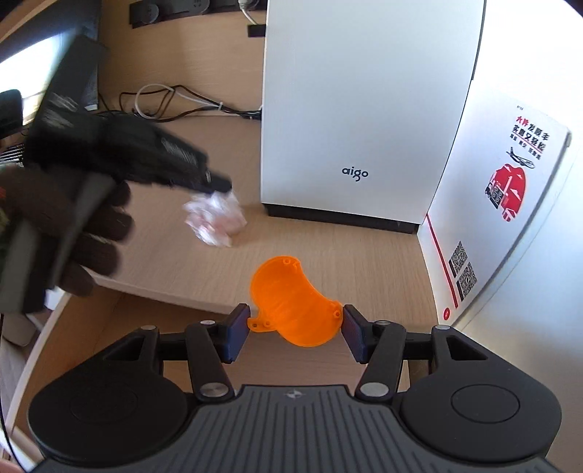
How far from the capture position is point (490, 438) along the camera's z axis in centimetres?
3.4

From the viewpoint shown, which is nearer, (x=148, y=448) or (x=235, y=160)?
(x=148, y=448)

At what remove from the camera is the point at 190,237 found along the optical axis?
0.972 feet

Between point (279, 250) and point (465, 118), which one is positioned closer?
point (465, 118)

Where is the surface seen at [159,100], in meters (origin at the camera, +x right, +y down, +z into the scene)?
(-0.361, -0.395, 0.564)

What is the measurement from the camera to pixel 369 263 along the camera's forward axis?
0.28m

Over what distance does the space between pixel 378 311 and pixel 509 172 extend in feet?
0.55

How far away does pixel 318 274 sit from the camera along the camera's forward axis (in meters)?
0.26

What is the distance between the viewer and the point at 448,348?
0.07 m

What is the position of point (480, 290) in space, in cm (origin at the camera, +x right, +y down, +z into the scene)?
(16.1, 3.5, 19.6)

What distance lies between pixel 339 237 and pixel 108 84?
2.405 feet

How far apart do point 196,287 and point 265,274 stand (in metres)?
0.15

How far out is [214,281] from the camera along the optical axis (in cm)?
25.2

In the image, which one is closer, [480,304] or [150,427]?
[150,427]

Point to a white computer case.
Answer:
(357, 109)

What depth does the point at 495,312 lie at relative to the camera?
6.93 inches

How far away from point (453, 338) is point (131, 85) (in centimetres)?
79.6

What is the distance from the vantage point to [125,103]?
543 mm
